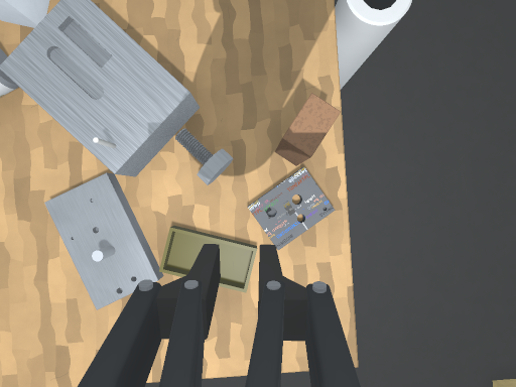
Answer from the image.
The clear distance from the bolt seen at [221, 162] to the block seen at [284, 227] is 6 centimeters.
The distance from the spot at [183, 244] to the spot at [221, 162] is 13 centimeters.
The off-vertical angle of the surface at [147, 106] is 90 deg.
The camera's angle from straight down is 1 deg.
